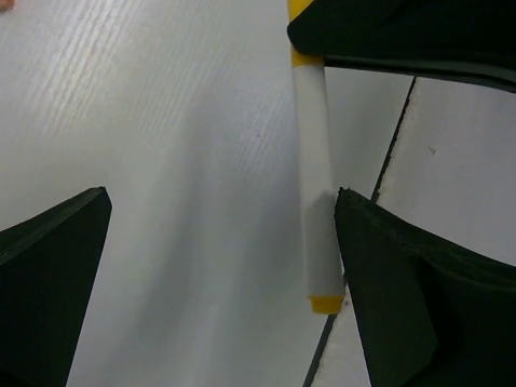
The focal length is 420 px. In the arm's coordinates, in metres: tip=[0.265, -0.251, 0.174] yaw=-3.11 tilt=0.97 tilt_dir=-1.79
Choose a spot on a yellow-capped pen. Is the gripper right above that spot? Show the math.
Yellow-capped pen: at (317, 189)
Spot straight below the gripper: (150, 183)
Error right in the image: about 0.037 m
Error up in the image: about 0.002 m
Image right, in the arm's axes = (cos(yaw), sin(yaw)) = (cos(-3.11), sin(-3.11)) = (-1.000, -0.032)
Image up, in the arm's axes = (-sin(yaw), cos(yaw)) = (0.032, -1.000)
Move = error right * image right + error up * image up = 0.037 * (-1.000, -0.032) + 0.002 * (0.032, -1.000) = (-0.037, -0.003) m
New position = tip + move = (0.265, -0.251) + (-0.037, -0.003) = (0.228, -0.254) m
Distance to move = sqrt((-0.037)^2 + (-0.003)^2) = 0.037 m
Lined up (within 0.02 m)? 0.037 >= 0.02, so no
